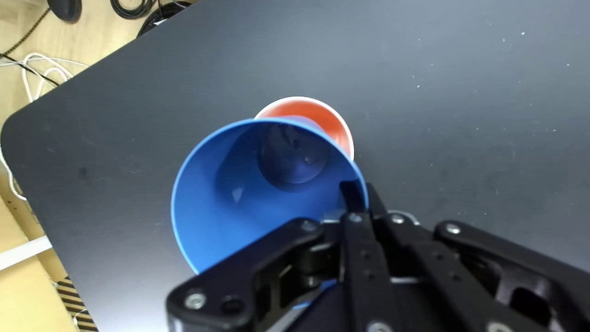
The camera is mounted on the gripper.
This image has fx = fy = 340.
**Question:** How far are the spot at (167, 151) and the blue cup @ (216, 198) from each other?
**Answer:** 0.297 m.

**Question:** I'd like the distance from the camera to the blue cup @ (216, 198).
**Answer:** 0.201 m.

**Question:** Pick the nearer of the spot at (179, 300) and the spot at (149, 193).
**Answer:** The spot at (179, 300).

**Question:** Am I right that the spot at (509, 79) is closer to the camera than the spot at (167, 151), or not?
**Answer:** Yes.

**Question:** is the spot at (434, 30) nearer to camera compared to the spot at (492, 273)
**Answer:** No.

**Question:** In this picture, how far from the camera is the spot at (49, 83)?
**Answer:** 1.300 m.

